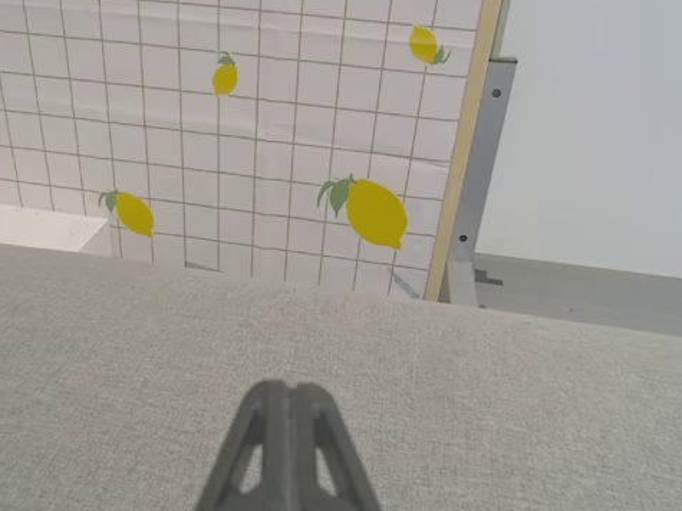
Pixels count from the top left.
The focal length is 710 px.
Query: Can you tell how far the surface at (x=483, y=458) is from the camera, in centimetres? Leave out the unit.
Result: 31.5
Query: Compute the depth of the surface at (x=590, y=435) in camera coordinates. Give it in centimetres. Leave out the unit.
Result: 34.2
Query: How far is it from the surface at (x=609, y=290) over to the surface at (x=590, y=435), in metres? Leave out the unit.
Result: 0.845
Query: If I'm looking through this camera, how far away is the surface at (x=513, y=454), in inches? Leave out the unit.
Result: 12.6
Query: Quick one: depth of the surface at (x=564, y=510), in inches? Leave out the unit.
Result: 11.5
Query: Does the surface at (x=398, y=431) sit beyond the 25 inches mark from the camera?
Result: no
